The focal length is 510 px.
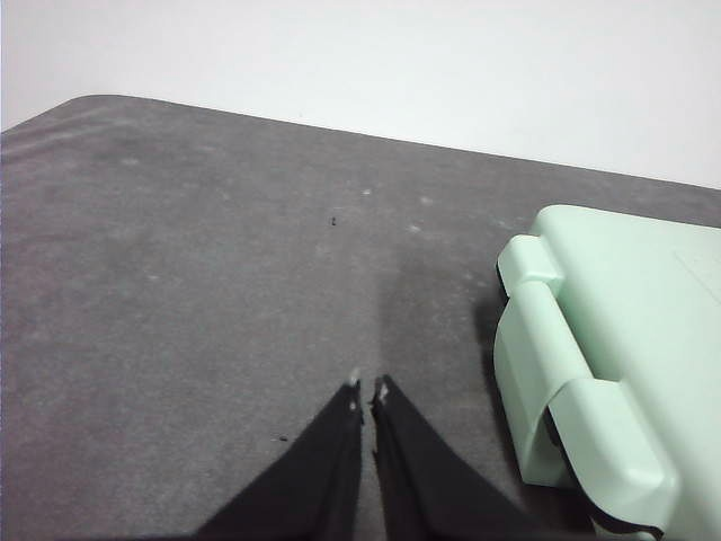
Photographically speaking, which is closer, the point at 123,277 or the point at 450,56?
the point at 123,277

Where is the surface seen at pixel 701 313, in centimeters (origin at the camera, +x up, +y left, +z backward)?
(-2.0, -15.9, -24.6)

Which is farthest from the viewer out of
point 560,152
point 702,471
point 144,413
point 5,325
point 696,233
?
point 560,152

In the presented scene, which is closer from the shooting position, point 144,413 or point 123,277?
point 144,413

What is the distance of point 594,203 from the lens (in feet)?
2.007

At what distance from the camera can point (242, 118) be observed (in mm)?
680

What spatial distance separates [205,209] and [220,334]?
171 millimetres

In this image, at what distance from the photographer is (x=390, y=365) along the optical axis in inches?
12.50

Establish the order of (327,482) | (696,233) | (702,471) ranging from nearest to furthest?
(327,482)
(702,471)
(696,233)

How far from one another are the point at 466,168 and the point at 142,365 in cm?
47.9

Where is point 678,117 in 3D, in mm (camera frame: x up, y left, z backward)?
(205, -414, -688)

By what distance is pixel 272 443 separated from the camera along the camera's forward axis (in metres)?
0.257

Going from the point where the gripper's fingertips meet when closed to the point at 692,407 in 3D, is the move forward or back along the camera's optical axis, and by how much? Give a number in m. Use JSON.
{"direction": "forward", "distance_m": 0.065}

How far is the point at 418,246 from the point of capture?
455mm

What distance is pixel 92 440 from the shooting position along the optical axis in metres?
0.243

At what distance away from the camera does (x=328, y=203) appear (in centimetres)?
50.0

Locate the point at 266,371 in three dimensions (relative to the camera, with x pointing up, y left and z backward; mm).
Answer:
(-58, 60, -297)

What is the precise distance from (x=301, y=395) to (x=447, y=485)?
220 mm

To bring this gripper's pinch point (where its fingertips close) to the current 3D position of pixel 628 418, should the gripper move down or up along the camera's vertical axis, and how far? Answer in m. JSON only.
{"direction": "down", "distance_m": 0.025}

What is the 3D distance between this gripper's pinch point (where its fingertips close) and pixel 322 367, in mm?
189

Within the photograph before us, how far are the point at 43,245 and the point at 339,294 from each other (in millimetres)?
213

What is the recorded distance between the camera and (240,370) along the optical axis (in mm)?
295

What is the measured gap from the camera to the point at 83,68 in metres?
0.664

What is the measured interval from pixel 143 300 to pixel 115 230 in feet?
0.315

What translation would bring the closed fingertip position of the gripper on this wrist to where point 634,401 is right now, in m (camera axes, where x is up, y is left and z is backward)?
(-0.020, -0.101, -0.074)

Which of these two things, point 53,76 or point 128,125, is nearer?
point 128,125
